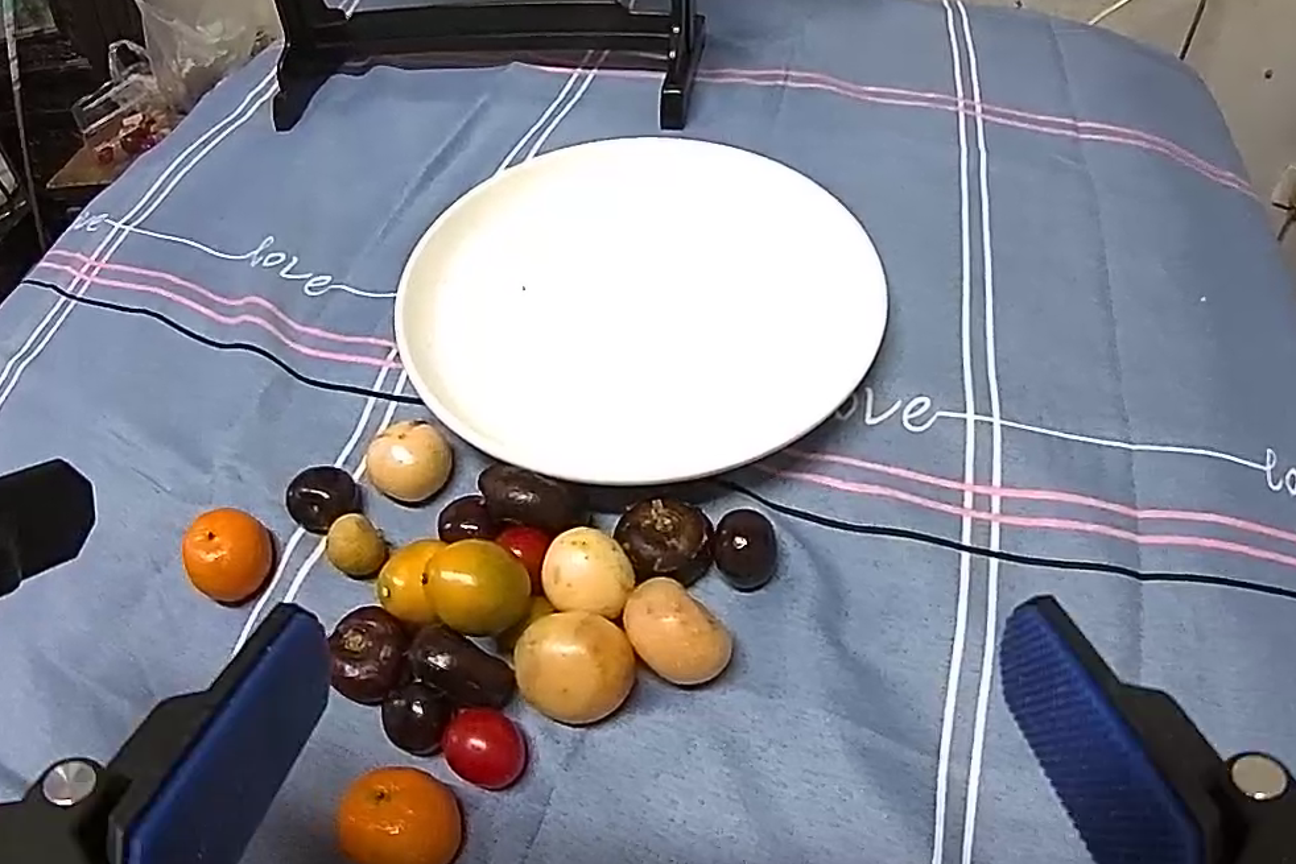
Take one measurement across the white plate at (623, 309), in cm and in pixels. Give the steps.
Real span: about 25.7 cm
Opposite edges: (396, 311), (886, 311)
Span in the image = 886 - 396 = 490 px
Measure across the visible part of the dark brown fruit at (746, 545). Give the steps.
Real span: about 3.5 cm
Opposite edges: (746, 508), (746, 590)
Span in the image = 590 - 508 = 82 px
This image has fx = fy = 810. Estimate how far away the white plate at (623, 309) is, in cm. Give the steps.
Distance from the camera = focal length * real span / span in the image = 810 * 25.7 / 490 = 42.5 cm
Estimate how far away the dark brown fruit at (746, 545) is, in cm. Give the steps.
Distance from the camera = focal length * real span / span in the image = 810 * 3.5 / 82 = 34.6 cm
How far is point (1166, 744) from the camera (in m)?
0.071
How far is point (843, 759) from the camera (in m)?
0.281
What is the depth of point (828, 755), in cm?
28.3
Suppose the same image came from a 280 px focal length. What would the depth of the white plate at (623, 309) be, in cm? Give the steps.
Distance from the camera = focal length * real span / span in the image = 280 * 25.7 / 490 = 14.7 cm
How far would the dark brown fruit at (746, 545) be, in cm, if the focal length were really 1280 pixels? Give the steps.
Distance from the camera = focal length * real span / span in the image = 1280 * 3.5 / 82 = 54.6 cm
